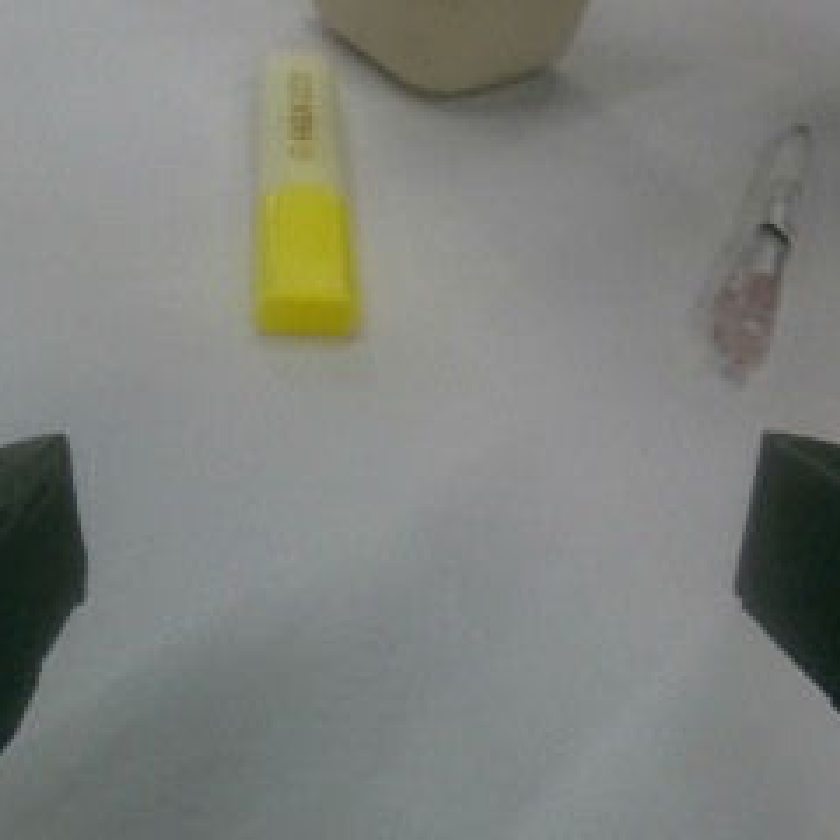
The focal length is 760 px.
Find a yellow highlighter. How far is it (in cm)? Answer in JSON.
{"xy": [306, 274], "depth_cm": 17.7}
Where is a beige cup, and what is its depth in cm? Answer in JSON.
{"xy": [456, 43], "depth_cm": 24.1}
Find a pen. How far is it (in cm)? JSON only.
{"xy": [750, 288], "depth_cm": 20.5}
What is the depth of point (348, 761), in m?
0.12
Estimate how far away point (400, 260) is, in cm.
20.6
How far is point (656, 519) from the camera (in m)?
0.16
